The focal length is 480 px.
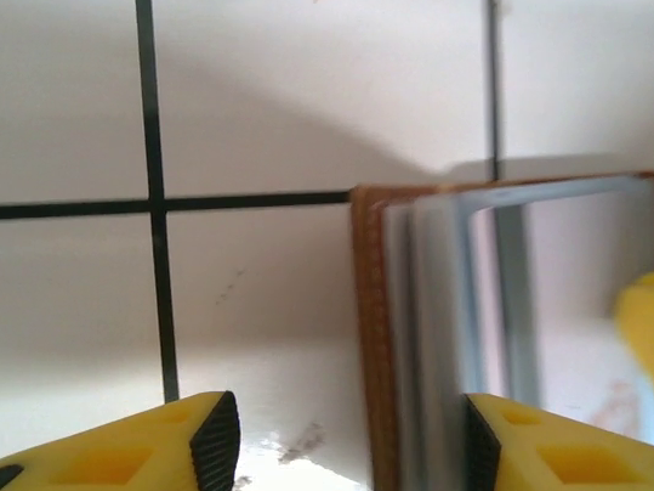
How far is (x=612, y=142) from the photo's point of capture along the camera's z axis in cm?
15.6

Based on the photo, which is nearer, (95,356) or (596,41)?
(95,356)

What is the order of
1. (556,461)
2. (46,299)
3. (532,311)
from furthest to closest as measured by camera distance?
(532,311)
(46,299)
(556,461)

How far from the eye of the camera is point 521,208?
0.138 metres

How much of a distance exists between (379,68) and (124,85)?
69 mm

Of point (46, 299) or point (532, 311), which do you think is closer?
point (46, 299)

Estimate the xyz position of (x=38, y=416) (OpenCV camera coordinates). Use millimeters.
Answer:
(-73, 43, 122)

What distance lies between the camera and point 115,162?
0.122 m

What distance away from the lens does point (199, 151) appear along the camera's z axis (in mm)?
127

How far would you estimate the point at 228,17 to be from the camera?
0.126 metres

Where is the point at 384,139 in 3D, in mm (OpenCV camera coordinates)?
(17, -31, 138)

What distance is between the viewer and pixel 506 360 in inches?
5.45

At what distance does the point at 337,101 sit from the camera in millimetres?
134

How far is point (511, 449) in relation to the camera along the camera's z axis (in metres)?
0.068

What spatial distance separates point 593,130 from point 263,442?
14.2cm

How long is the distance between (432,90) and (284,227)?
2.35 inches

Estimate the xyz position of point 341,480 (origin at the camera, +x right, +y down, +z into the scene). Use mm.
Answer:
(4, 69, 142)

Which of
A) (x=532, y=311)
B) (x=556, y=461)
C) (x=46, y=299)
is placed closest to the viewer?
(x=556, y=461)

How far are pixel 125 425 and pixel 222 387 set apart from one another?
0.186 feet

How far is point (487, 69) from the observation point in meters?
0.144

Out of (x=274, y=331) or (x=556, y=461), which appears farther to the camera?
(x=274, y=331)

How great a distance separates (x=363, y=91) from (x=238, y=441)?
0.314 feet

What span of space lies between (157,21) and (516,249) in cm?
11.5
